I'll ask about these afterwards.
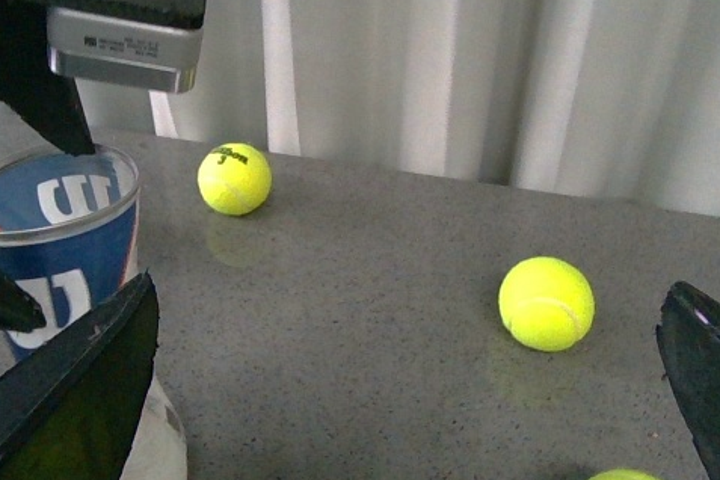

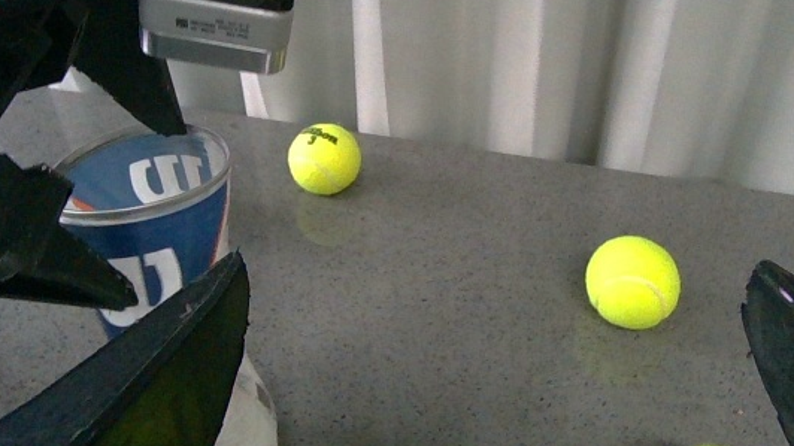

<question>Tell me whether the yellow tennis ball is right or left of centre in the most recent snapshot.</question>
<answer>Right</answer>
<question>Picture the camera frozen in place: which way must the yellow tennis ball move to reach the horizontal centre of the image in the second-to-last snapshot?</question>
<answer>Left</answer>
